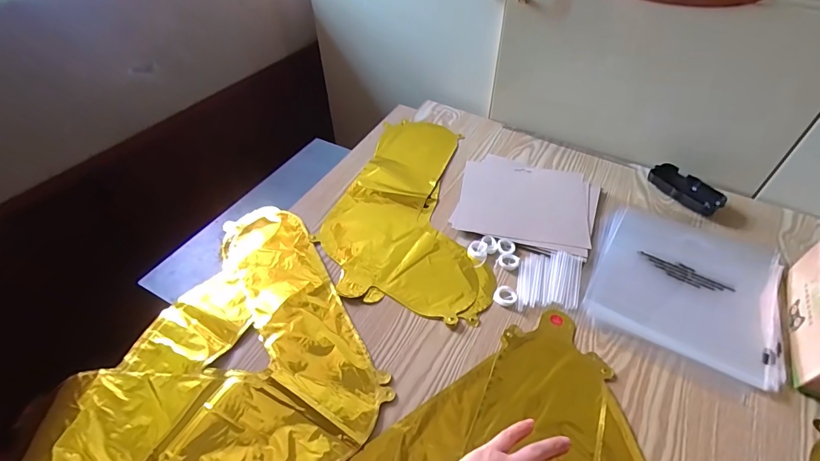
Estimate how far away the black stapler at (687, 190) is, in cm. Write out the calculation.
Edge pixels: (652, 168), (718, 209)
Real size ≈ 12.3 cm
Apparent size = √((718 - 652)² + (209 - 168)²) = 78 px
Focal length ≈ 410 px
Distance from the camera = focal length × real size / apparent size = 410 × 12.3 / 78 = 64.7 cm
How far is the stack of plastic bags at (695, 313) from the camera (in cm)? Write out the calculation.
Edge pixels: (586, 286), (785, 371)
Real size ≈ 28.1 cm
Apparent size = √((785 - 586)² + (371 - 286)²) = 216 px
Distance from the camera = focal length × real size / apparent size = 410 × 28.1 / 216 = 53.3 cm
